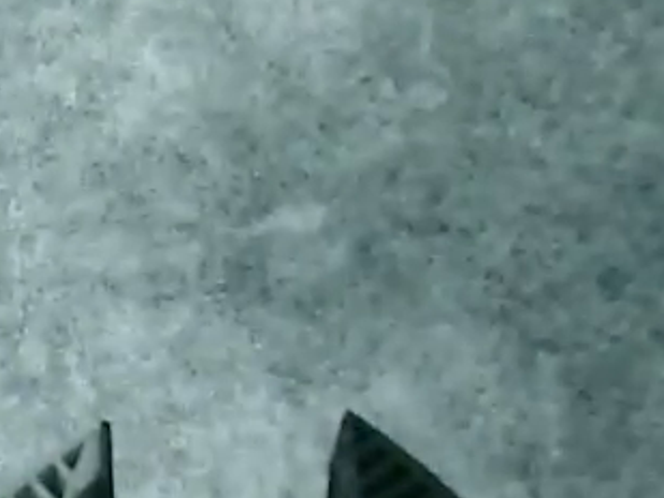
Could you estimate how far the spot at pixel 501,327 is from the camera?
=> That's 0.156 m.
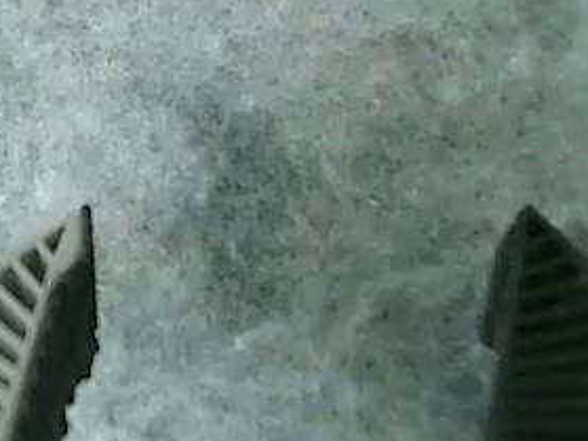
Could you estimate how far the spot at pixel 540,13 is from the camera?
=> That's 0.135 m.
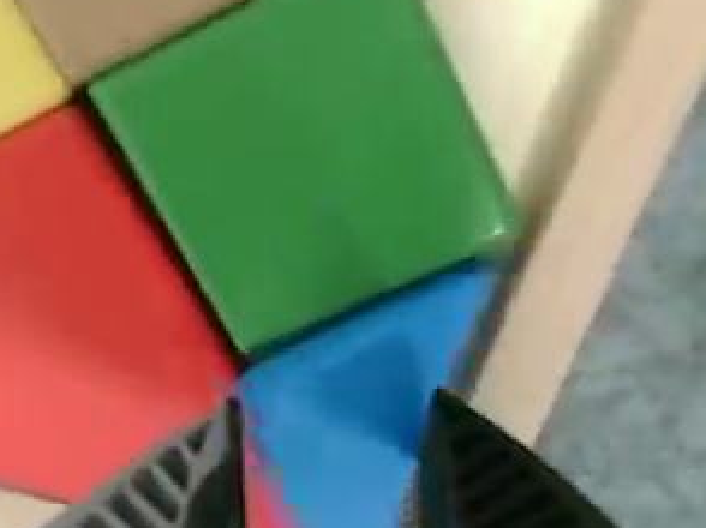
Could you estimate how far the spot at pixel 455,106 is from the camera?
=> That's 0.116 m.
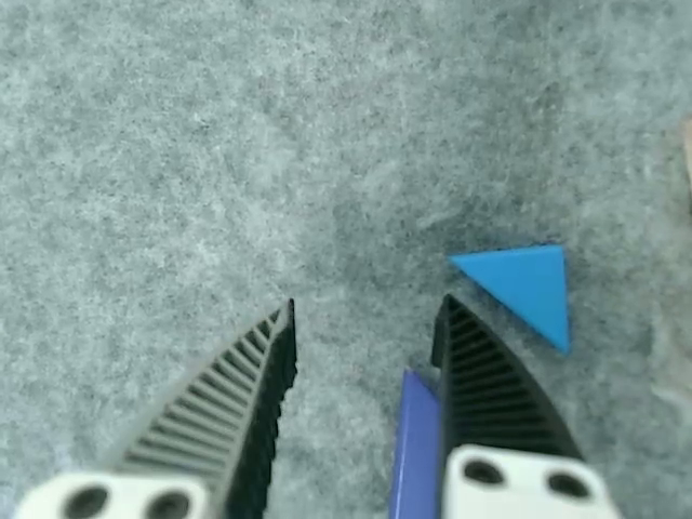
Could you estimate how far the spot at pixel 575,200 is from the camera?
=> That's 0.151 m.
